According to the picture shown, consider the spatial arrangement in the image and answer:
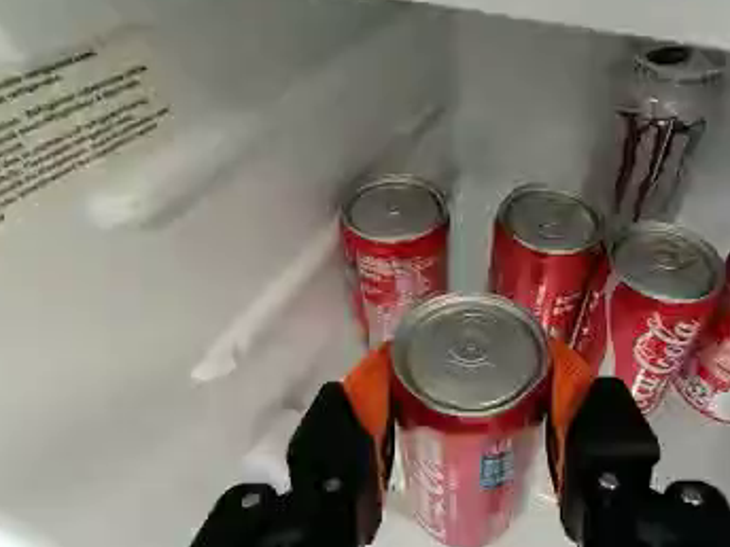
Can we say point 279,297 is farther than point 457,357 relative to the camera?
Yes

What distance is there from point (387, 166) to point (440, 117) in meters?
0.081

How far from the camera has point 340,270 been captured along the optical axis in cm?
29.2

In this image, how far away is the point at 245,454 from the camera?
0.875 ft

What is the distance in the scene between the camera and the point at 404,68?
0.301m

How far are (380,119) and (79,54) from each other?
0.166 meters

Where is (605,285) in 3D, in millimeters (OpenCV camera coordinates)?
(109, 5, 215)

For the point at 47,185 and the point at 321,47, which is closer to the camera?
the point at 47,185

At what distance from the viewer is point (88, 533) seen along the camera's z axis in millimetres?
201

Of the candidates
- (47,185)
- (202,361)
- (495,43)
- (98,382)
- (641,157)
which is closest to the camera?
(47,185)

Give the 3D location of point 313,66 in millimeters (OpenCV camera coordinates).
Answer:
(-21, -90, 230)

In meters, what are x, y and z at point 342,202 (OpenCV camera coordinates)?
(-0.010, -0.038, 0.280)

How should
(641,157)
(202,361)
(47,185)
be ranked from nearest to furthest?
(47,185) → (202,361) → (641,157)

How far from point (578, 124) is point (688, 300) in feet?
0.641

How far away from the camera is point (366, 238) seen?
0.250m

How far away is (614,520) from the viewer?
108 millimetres

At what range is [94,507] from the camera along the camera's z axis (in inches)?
7.89

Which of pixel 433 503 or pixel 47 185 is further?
pixel 433 503

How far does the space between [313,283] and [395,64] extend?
133mm

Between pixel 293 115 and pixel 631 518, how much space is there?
0.195 m

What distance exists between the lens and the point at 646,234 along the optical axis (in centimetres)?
21.6

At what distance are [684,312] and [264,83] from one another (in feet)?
0.643

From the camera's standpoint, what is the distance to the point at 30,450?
17.3 cm
